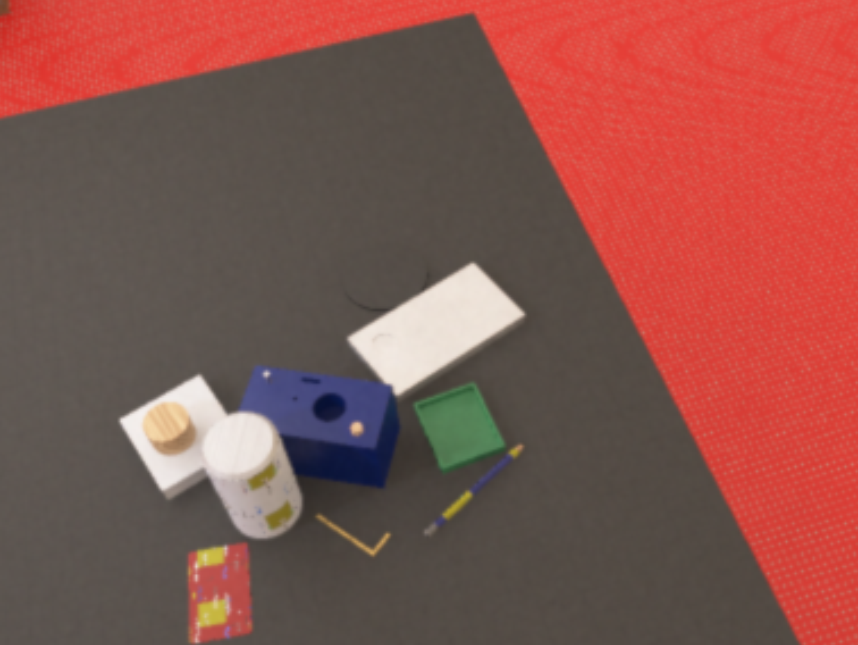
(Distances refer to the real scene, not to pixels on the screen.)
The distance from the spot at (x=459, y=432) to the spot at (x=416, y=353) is 10 cm.
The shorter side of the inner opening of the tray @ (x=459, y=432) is 6 cm.
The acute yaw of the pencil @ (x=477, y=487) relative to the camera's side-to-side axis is 44°.
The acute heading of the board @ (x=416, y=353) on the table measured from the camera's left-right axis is 36°.
